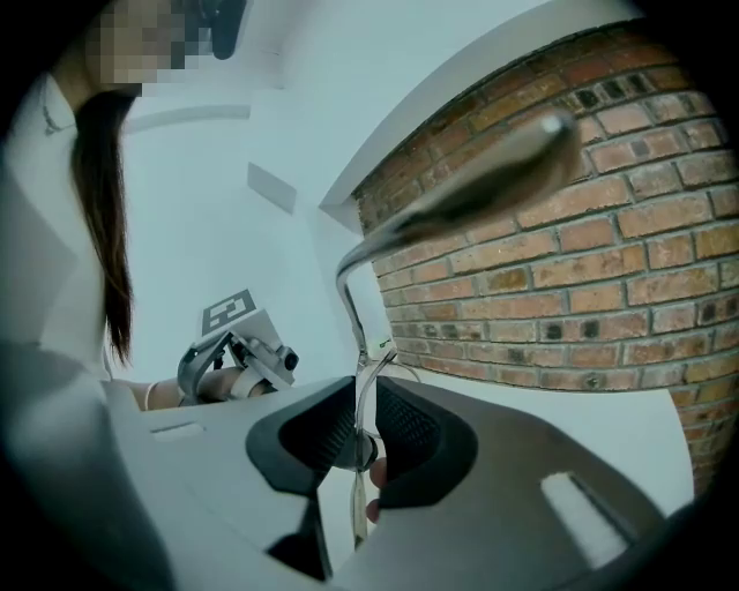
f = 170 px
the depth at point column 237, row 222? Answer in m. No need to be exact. 0.49 metres
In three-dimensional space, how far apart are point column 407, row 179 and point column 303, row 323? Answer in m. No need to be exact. 0.56 metres
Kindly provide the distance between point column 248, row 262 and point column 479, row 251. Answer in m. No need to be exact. 0.67 metres
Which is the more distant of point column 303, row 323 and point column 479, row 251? Point column 303, row 323
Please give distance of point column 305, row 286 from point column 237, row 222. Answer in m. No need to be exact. 0.34 metres
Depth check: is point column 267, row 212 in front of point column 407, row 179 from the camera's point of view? No
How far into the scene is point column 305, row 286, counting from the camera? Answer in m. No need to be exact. 0.58 metres
